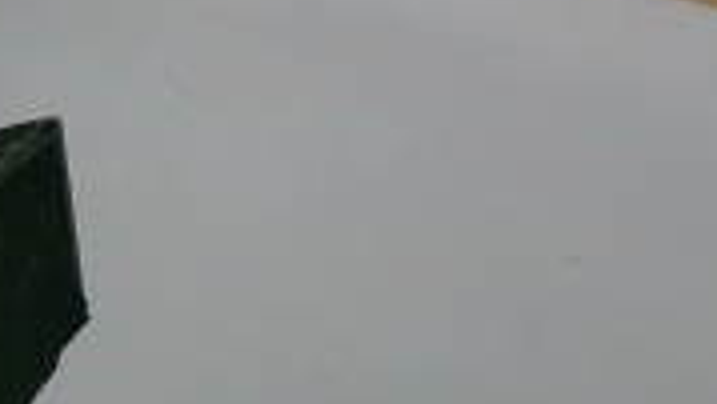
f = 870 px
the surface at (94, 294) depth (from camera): 23.2 cm
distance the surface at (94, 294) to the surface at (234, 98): 10.6 cm
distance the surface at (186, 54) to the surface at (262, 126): 6.3 cm
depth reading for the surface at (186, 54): 34.1 cm
